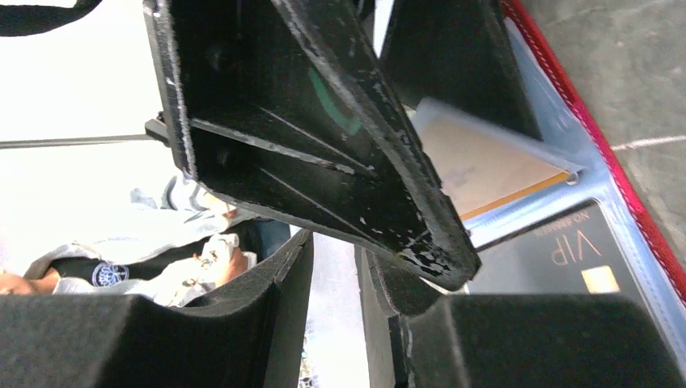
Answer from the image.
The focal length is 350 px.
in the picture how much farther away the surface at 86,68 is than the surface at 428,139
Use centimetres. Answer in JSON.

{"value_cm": 217.0}

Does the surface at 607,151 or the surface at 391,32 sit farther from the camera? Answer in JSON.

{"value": "surface at 391,32"}

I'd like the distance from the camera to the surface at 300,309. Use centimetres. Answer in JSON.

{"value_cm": 11.4}

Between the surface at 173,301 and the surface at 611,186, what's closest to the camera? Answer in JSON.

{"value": "surface at 611,186"}

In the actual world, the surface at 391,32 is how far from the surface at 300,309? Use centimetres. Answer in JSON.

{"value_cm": 11.2}

